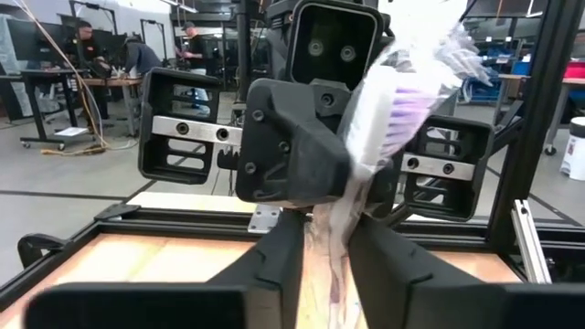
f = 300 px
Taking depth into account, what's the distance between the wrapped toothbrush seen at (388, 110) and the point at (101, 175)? 3.600m.
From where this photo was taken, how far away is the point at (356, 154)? 0.075m.
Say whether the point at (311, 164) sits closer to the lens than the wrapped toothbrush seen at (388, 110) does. No.
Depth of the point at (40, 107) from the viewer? 3.847m.
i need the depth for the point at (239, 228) 0.546m.
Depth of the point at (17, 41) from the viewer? 3.381m.
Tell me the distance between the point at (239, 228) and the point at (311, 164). 0.481m.
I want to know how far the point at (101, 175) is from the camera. 3.041m.
